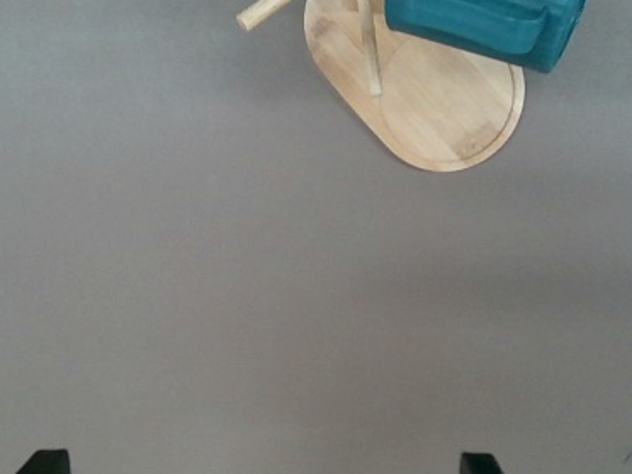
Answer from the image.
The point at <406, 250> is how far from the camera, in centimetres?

Around 62.1 centimetres.

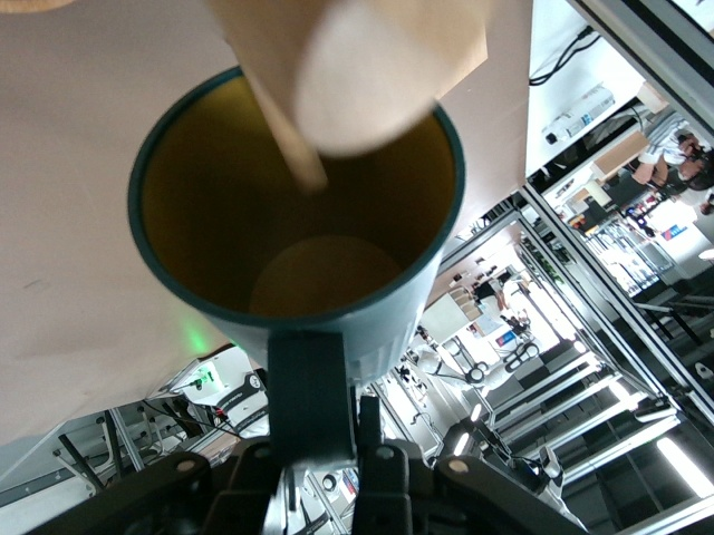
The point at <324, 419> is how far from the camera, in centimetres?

Around 9.6 centimetres.

